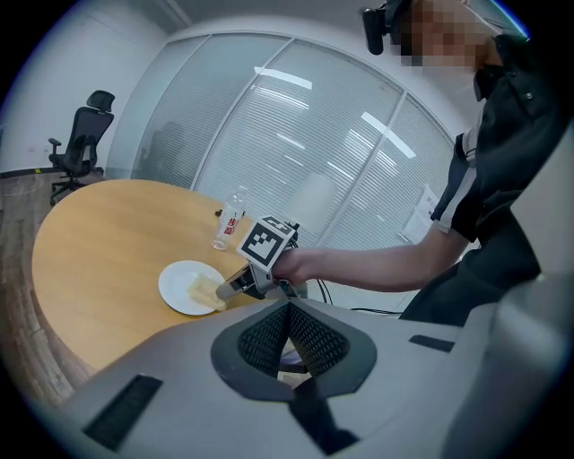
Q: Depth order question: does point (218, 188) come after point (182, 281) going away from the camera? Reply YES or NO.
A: YES
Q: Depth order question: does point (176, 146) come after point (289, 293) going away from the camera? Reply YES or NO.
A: YES
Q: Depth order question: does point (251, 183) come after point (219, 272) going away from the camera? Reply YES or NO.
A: YES
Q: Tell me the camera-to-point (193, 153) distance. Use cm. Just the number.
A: 90.4
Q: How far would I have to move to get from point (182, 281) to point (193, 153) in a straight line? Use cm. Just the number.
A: 114.2
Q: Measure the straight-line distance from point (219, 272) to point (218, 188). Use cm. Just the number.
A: 82.9
